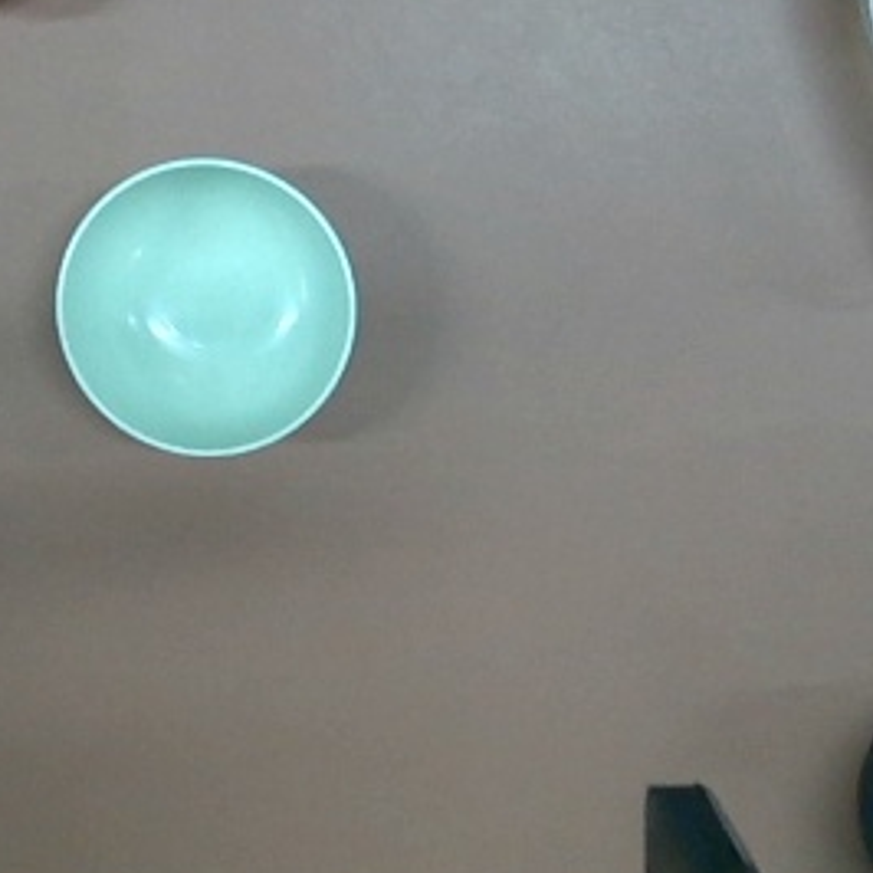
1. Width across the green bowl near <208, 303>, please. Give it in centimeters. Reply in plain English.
It's about 13.9 centimetres across.
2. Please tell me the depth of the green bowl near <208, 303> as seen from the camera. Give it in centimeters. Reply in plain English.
It's roughly 60.9 centimetres from the lens.
